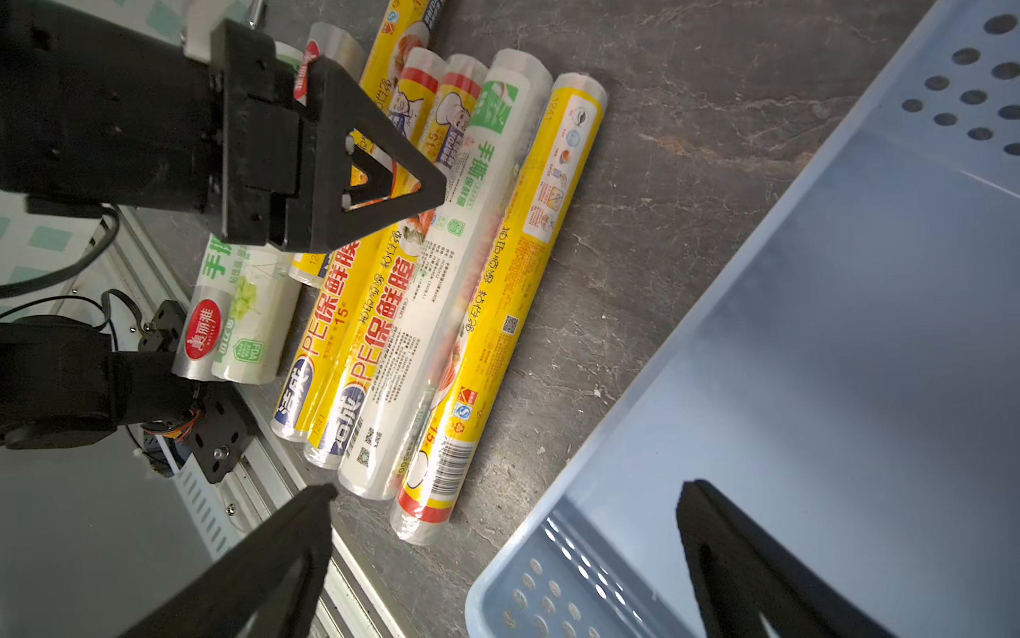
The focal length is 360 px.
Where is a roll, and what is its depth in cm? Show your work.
Location: (518, 81)
Edges: (361, 495), (529, 54)
Apparent size = √((529 − 361)² + (495 − 54)²) = 472 px
Actual size ≈ 30.2 cm
Depth = focal length × actual size / apparent size = 360 × 30.2 / 472 = 23.0 cm
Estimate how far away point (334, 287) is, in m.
0.28
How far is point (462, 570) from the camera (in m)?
0.26
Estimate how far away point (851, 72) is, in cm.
21.7
